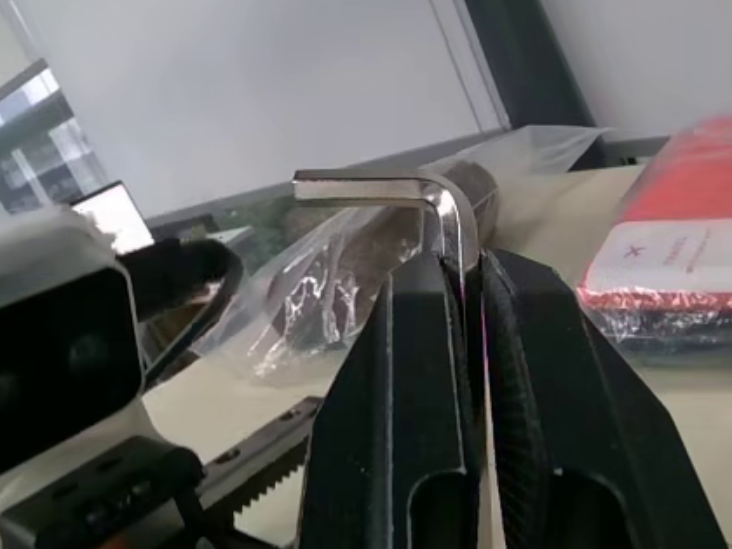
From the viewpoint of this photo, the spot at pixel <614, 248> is 38.1 cm away.
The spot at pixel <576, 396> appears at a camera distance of 6.5 cm.
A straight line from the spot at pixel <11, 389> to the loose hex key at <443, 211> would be 10.2 cm long.
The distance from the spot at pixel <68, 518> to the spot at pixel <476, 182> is 44.6 cm.
